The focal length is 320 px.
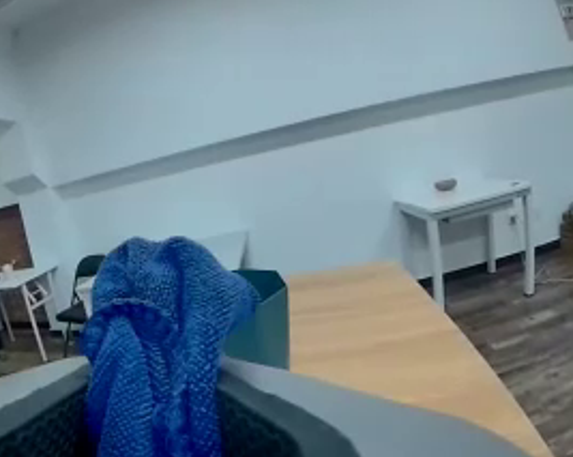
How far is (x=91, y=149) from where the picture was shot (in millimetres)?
2417

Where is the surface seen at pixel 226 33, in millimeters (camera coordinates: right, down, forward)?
(-375, -1543, 2327)

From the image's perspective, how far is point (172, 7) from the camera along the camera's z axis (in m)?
2.241

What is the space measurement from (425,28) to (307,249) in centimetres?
197.9

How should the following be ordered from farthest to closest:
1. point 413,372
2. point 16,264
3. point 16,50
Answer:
point 16,264 → point 16,50 → point 413,372

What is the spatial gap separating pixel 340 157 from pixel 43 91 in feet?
8.913

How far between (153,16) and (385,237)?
263.7 centimetres

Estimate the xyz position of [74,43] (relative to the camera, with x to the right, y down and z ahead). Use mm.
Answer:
(-1775, -1699, 2200)

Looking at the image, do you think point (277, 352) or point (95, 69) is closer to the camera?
point (277, 352)

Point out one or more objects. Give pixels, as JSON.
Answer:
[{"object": "blue knitted cloth", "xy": [149, 372]}]

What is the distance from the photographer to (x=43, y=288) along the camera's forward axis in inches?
100.46

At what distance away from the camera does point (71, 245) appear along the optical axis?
2666mm

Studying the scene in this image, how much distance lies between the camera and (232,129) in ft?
8.155

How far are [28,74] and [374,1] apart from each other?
3.149m

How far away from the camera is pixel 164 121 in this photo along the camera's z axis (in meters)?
2.426

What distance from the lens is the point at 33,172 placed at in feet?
7.350

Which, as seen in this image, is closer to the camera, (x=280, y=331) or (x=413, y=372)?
(x=280, y=331)

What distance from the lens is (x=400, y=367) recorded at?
788 mm
